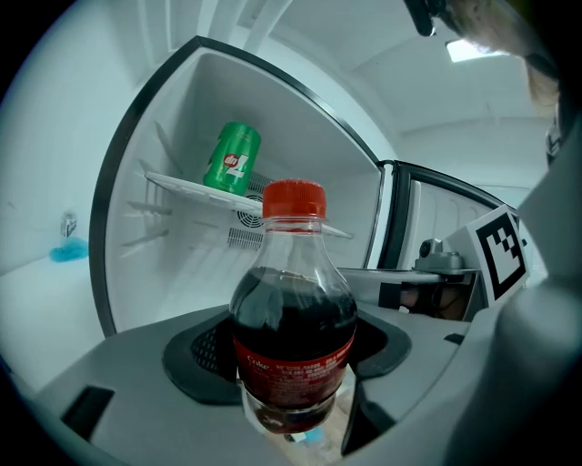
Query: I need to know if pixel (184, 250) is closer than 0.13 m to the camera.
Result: No
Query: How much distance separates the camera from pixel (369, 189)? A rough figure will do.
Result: 0.28 m
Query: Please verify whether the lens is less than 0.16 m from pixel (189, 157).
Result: No
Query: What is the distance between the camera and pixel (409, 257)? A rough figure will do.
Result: 0.21 m
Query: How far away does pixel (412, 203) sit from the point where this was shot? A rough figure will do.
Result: 0.22 m
